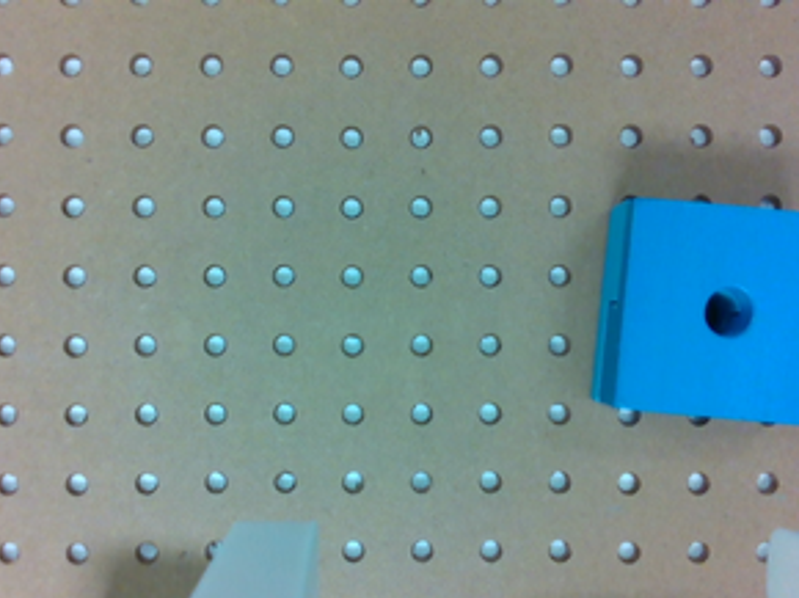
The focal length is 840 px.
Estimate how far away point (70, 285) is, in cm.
30.9
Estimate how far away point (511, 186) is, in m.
0.308
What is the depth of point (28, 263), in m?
0.308
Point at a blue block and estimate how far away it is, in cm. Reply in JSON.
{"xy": [698, 299], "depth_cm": 28.0}
